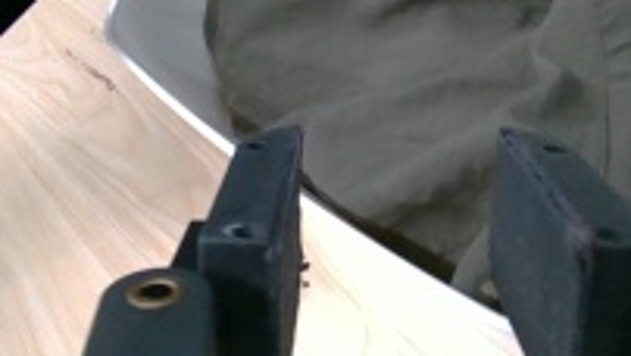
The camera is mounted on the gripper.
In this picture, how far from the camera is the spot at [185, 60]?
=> Somewhere near 335 mm.
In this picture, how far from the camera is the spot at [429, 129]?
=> Somewhere near 221 mm.
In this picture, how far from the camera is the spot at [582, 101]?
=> Somewhere near 167 mm.
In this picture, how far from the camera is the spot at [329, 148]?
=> Somewhere near 226 mm.
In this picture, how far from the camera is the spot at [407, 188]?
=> Somewhere near 184 mm.
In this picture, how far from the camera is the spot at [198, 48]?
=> Somewhere near 340 mm.
